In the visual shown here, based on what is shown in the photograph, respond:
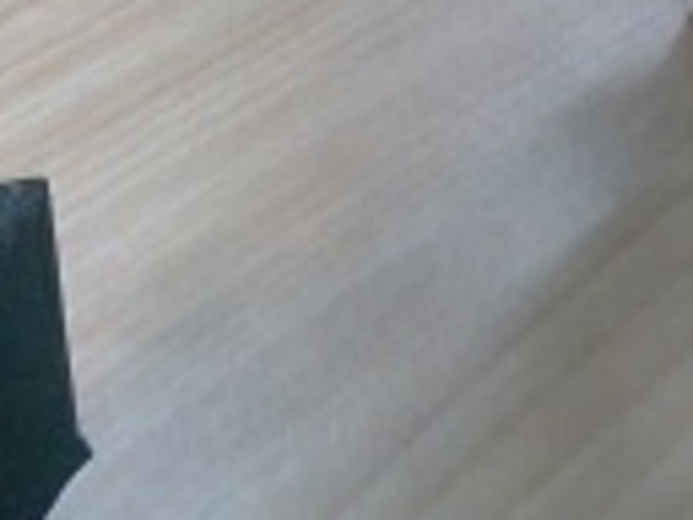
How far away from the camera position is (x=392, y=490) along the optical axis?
153 mm

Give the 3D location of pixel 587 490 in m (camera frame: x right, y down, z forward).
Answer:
(0.031, 0.029, 0.150)

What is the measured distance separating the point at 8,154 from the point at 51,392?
100mm

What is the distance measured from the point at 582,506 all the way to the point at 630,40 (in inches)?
2.94

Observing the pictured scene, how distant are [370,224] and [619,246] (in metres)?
0.036

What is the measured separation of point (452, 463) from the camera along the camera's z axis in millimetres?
154

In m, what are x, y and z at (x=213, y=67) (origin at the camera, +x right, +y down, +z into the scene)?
(-0.020, -0.030, 0.187)

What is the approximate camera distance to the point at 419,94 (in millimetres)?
180

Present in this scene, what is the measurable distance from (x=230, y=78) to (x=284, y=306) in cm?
4.0

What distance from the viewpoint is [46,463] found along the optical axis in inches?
3.60

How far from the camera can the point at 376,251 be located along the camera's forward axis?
169mm

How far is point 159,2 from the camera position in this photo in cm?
19.4

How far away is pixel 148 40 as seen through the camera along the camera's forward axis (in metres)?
0.191

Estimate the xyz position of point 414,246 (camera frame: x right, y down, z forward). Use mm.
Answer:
(10, -2, 168)

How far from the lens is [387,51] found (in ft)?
0.607

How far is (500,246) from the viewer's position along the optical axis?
167 mm

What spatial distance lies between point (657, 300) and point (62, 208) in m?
0.087
